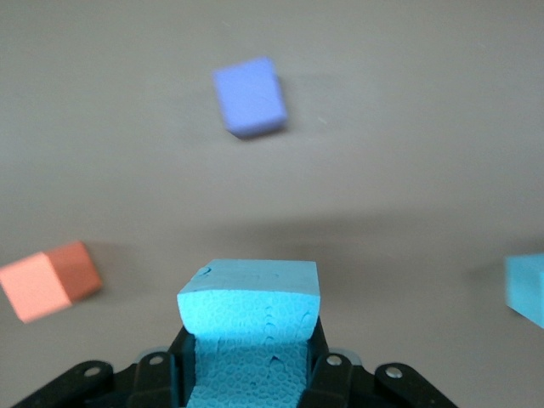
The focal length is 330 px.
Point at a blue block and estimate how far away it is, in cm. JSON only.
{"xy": [248, 89], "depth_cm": 31.3}
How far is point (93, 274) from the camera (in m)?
0.398
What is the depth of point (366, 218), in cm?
38.8
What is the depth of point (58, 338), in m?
0.421
